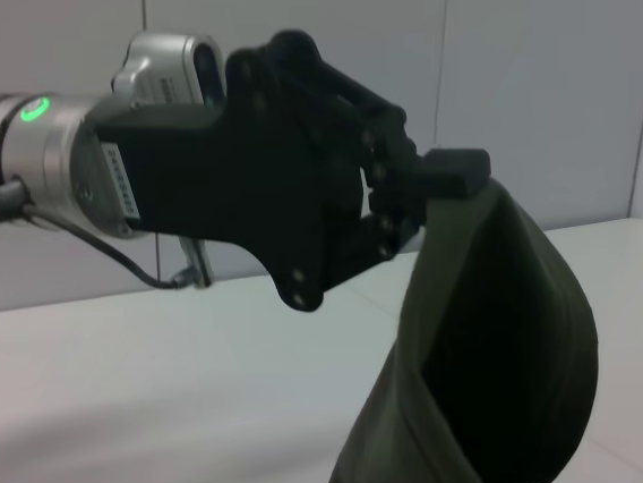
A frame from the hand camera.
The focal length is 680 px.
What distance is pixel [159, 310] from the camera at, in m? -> around 0.755 m
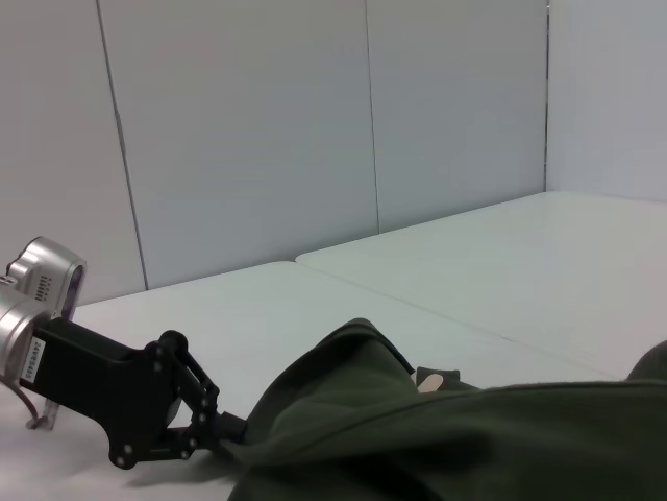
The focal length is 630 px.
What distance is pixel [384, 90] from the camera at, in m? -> around 0.999 m
